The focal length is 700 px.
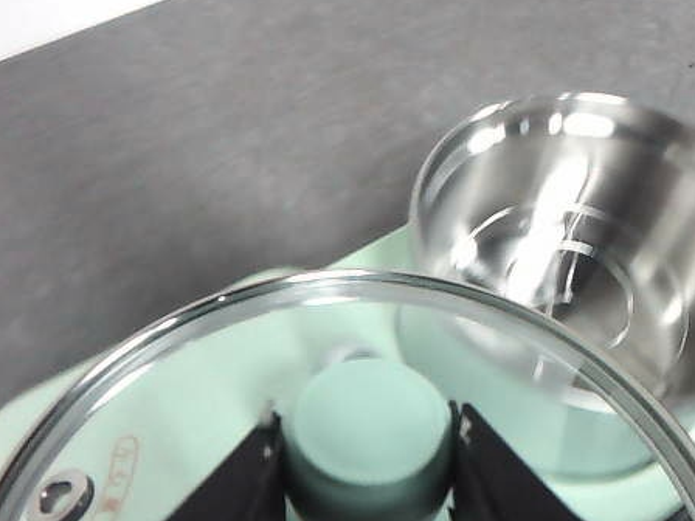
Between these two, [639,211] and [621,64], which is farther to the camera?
[621,64]

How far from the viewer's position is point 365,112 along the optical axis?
0.511 metres

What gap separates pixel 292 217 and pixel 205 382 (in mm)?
250

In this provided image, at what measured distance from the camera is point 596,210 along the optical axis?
34.7 centimetres

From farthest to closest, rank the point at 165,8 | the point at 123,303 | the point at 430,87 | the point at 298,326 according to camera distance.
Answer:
1. the point at 165,8
2. the point at 430,87
3. the point at 123,303
4. the point at 298,326

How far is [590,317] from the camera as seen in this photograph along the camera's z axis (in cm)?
33.1

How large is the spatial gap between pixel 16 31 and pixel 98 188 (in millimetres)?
154

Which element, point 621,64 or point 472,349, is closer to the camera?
point 472,349

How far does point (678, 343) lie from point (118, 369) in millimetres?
251

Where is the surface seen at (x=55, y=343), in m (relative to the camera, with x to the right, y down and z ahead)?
(-0.166, 0.047, 0.407)

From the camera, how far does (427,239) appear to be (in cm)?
28.8

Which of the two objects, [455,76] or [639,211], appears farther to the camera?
[455,76]

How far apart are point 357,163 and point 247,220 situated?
0.087 m

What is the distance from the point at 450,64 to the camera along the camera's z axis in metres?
0.539

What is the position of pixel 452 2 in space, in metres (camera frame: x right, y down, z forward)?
(0.086, -0.213, 0.581)

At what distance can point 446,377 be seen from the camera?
0.242 metres

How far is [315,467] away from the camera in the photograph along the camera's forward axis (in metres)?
0.101

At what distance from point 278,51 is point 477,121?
0.277m

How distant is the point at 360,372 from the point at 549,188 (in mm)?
257

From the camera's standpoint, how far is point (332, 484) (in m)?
0.099

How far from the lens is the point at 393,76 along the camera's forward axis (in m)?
0.532

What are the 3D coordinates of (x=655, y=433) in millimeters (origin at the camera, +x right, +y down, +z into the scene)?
(71, 40, 162)

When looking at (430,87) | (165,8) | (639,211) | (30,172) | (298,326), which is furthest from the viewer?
(165,8)
